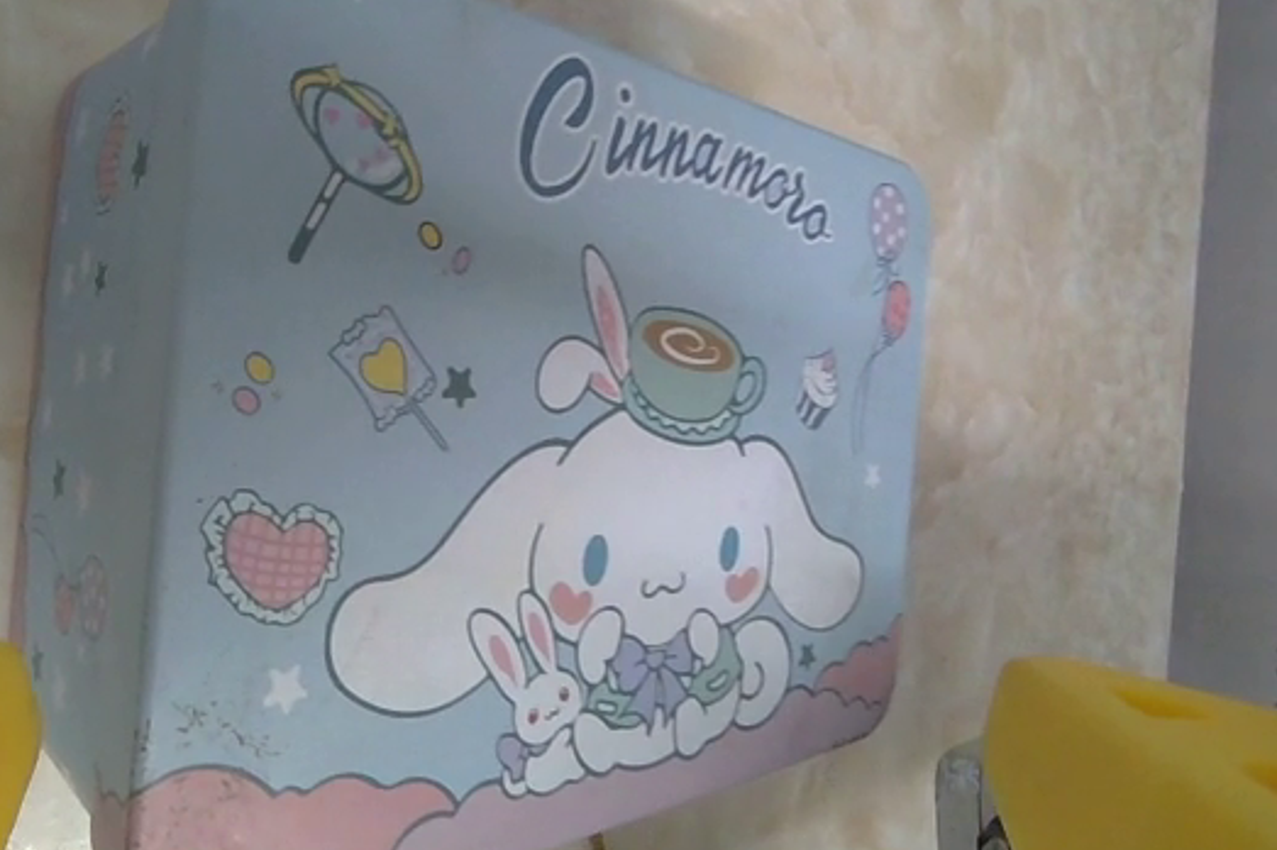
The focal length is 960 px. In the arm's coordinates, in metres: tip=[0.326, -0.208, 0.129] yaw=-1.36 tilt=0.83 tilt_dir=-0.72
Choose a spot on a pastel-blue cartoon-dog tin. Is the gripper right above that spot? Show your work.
Pastel-blue cartoon-dog tin: at (474, 455)
Where the gripper would land: (306, 611)
Gap right in the image ≈ 0.027 m
Gap up in the image ≈ 0.019 m
Image right, in the arm's axes = (cos(yaw), sin(yaw)) = (cos(-1.36), sin(-1.36)) = (0.209, -0.978)
Image up, in the arm's axes = (-sin(yaw), cos(yaw)) = (0.978, 0.209)
Move = gap right × image right + gap up × image up = 0.027 × (0.209, -0.978) + 0.019 × (0.978, 0.209) = (0.024, -0.022) m
New position = tip + move = (0.326, -0.208) + (0.024, -0.022) = (0.350, -0.230) m
Length of the move = √(0.024² + (-0.022)²) = 0.033 m
Lined up (within 0.02 m)? 0.033 ≥ 0.02, so no
